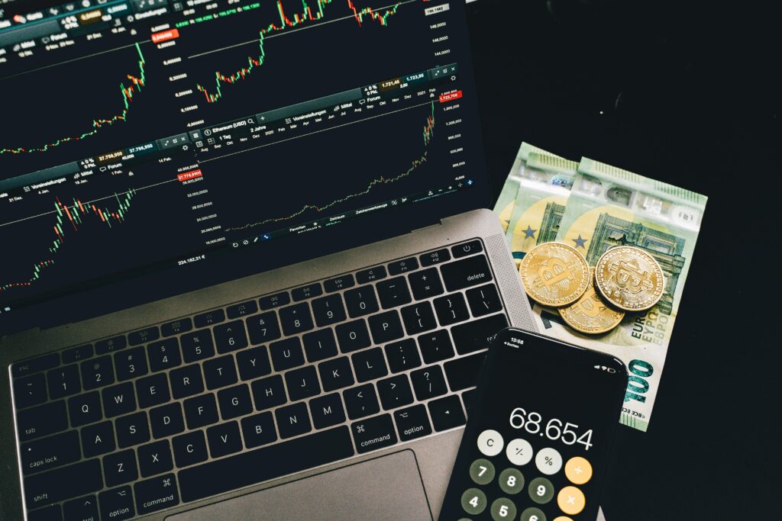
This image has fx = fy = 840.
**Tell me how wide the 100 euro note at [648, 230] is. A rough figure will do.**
Roughly 88 mm

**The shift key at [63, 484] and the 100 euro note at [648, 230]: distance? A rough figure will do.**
Roughly 335 mm

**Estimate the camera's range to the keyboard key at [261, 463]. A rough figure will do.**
Roughly 405 mm

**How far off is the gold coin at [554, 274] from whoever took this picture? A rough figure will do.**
Roughly 460 mm

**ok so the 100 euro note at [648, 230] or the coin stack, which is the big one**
The 100 euro note

